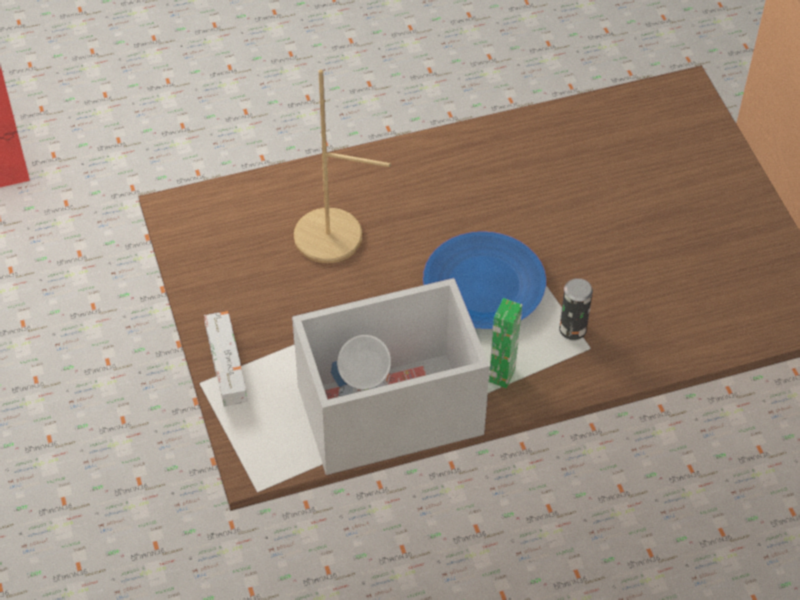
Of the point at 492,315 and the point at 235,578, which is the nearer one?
the point at 492,315

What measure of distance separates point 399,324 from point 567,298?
1.049 feet

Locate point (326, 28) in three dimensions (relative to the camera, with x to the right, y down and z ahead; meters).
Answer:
(-0.211, -0.779, 4.890)

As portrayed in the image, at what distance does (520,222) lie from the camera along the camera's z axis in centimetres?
342.8

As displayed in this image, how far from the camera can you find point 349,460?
305.7cm

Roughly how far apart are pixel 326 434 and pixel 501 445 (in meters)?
1.149

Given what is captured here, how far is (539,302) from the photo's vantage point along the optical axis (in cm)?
328.3

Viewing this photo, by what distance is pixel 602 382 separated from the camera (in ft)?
10.486

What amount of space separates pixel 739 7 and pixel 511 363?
2.195 m

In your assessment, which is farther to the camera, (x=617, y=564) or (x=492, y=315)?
(x=617, y=564)

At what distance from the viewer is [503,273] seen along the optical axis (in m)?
3.344

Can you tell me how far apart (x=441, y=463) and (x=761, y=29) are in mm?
1261

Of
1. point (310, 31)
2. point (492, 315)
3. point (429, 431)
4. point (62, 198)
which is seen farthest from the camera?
point (310, 31)

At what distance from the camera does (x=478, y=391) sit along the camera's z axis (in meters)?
3.003

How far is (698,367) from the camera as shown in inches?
126.69

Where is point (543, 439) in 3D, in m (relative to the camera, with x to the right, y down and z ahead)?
(0.342, 0.332, 4.059)

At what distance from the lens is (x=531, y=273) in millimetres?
3334
